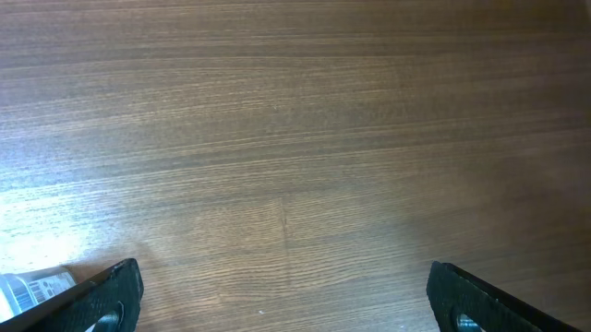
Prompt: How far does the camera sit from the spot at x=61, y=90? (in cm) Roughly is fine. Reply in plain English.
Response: In camera coordinates, the spot at x=61, y=90 has a depth of 32 centimeters.

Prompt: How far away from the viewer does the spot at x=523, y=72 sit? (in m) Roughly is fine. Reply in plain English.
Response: The spot at x=523, y=72 sits 0.40 meters from the camera.

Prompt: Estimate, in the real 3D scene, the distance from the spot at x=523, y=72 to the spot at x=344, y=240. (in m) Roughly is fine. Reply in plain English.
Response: The distance from the spot at x=523, y=72 to the spot at x=344, y=240 is 0.34 meters.

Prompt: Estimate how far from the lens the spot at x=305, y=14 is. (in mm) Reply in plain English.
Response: The distance between the lens and the spot at x=305, y=14 is 377 millimeters.

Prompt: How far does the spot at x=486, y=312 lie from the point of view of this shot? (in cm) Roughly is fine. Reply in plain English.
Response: The spot at x=486, y=312 appears at a camera distance of 7 centimeters.

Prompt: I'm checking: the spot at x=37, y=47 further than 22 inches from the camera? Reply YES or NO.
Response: NO

